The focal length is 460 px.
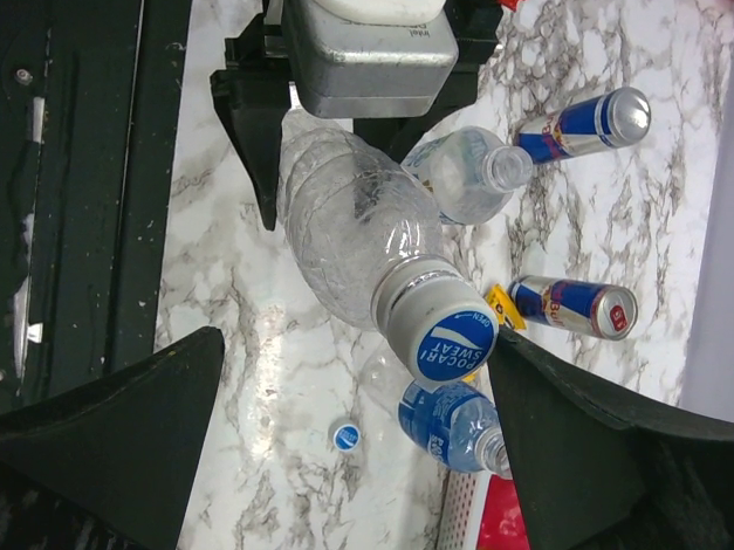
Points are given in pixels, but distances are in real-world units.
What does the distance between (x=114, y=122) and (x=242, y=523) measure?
1.290 ft

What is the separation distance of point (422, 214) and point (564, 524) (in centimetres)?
10.1

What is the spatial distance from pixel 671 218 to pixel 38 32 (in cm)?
73.9

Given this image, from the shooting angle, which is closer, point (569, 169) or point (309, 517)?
point (309, 517)

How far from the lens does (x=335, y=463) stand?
1.580 ft

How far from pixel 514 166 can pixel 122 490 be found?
287 millimetres

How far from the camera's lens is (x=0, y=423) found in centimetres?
7.8

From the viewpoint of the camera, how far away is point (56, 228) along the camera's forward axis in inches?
14.97

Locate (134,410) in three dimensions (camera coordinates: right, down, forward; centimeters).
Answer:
(-4.8, 2.8, 9.5)

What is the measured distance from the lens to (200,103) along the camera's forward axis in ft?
1.346

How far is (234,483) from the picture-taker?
0.447 metres

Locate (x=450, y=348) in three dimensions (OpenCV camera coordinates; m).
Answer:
(0.023, 0.020, 0.128)

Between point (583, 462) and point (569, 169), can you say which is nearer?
point (583, 462)

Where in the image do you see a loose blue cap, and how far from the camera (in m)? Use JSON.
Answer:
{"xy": [345, 434], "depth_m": 0.468}

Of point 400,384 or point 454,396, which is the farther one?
point 400,384

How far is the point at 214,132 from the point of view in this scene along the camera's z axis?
0.417m

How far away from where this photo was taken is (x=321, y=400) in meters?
0.470

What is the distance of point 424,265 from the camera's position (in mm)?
137
